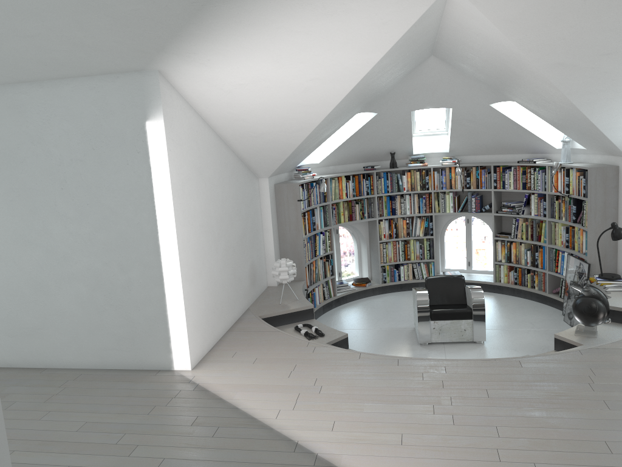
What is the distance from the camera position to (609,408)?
146 inches

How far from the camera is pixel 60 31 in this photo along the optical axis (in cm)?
390

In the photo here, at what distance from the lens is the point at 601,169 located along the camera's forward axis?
6.58 meters

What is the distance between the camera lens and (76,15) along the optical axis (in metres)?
3.71

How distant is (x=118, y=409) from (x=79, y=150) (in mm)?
2183

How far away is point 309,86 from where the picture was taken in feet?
15.3

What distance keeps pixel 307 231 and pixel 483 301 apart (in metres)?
2.57

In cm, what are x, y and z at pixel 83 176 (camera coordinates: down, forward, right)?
(-35, 469, -198)

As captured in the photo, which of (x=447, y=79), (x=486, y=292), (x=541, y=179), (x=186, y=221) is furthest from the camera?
(x=486, y=292)

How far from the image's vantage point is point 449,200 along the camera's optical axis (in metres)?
8.74

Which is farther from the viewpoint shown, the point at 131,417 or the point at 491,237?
the point at 491,237

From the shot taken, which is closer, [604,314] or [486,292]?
[604,314]

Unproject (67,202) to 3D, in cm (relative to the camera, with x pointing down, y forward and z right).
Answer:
(-13, 476, -215)

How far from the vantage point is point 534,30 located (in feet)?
12.6

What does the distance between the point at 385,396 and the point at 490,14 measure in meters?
2.85

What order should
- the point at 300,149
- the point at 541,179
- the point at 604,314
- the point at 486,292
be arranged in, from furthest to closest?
the point at 486,292, the point at 541,179, the point at 300,149, the point at 604,314

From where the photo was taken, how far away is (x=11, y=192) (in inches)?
191

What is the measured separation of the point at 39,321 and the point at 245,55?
3.12 m

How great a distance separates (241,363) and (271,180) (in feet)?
9.76

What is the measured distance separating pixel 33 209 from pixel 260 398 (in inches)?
104

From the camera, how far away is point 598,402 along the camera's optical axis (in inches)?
149

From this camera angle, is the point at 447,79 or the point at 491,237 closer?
the point at 447,79

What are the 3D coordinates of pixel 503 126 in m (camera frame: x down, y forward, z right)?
(-1.29, 7.66, 2.74)
